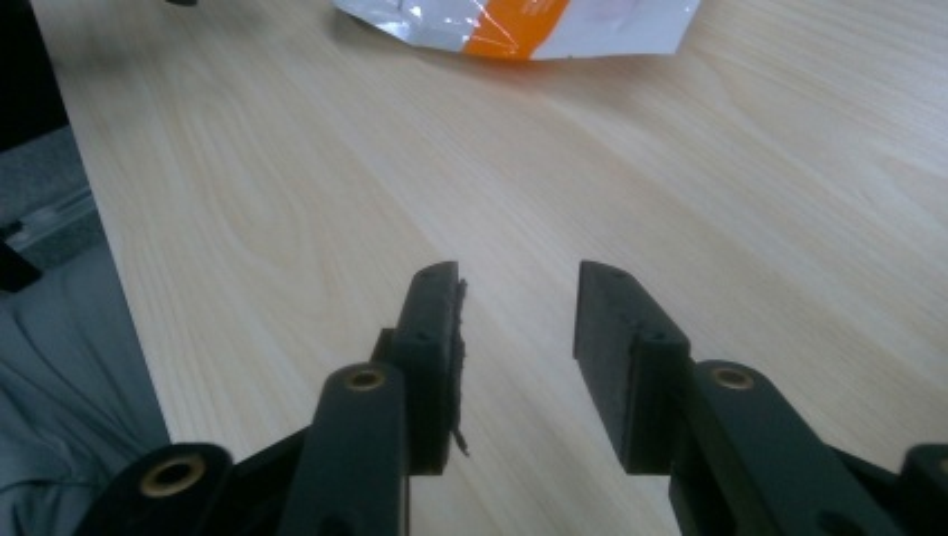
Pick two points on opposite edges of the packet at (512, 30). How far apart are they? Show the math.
Physical size ≈ 14.2 cm
Opposite edges: (383, 30), (685, 30)
Apparent size = 685 - 383 = 302 px
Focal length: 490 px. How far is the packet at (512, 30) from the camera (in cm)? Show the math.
Distance = focal length * physical size / apparent size = 490 * 14.2 / 302 = 23.0 cm
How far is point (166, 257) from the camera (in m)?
0.20
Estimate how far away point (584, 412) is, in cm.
14.2
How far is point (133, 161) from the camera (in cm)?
23.6
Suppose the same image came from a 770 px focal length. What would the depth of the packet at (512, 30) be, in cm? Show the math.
Distance = focal length * physical size / apparent size = 770 * 14.2 / 302 = 36.2 cm
